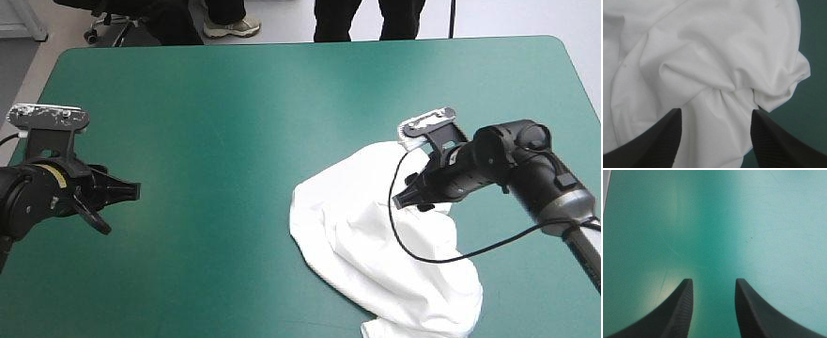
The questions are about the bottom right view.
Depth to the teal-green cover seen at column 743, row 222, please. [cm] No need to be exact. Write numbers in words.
Thirty-eight centimetres.
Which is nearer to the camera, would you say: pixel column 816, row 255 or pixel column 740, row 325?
Pixel column 740, row 325.
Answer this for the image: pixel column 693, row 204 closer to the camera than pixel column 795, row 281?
No.
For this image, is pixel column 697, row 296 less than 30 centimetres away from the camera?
No.
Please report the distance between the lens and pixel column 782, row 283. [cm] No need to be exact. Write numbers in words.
Thirty-three centimetres.
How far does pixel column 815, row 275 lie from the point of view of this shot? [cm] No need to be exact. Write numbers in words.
Thirty-three centimetres.
